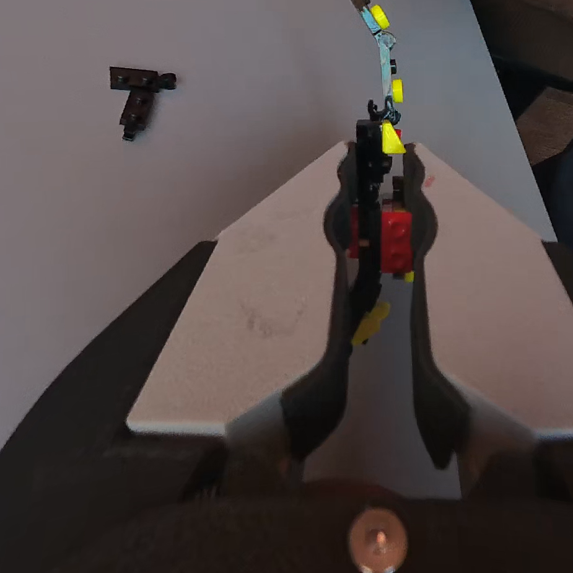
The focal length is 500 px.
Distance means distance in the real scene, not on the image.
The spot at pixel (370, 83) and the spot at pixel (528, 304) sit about 18.4 cm from each other.
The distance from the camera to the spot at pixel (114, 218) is 16.9 cm.
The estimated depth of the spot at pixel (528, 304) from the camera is 7.7 cm.
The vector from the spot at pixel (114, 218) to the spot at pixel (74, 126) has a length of 3.6 cm.
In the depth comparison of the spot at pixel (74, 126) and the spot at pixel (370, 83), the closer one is the spot at pixel (74, 126).
